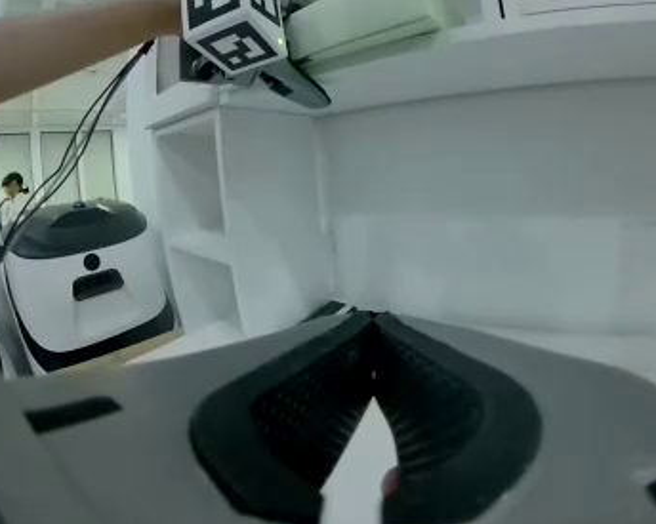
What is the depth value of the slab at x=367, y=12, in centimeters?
Roughly 19.3 centimeters.

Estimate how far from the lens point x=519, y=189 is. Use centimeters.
Roughly 39.2 centimeters.

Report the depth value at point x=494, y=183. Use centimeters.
Roughly 41.3 centimeters.

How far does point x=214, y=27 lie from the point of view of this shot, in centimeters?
Roughly 16.6 centimeters.

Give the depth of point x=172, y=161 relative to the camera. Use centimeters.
Roughly 60.5 centimeters.

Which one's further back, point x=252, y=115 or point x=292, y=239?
Point x=292, y=239.

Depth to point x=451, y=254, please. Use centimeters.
Roughly 50.9 centimeters.

